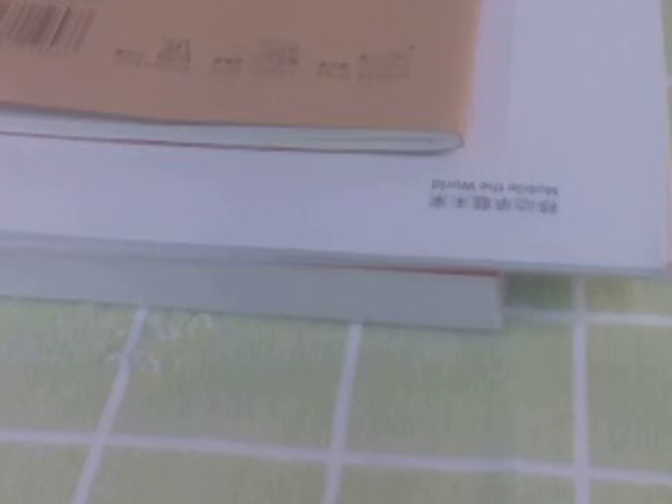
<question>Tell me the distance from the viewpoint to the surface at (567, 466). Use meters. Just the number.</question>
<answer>0.254</answer>
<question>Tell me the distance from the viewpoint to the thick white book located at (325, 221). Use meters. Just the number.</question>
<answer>0.275</answer>
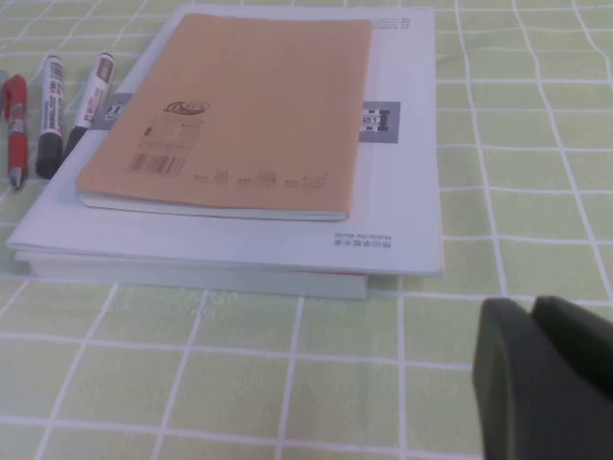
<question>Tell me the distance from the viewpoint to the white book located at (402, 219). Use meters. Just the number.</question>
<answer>0.286</answer>
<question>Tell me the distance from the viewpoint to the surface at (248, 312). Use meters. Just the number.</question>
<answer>0.277</answer>
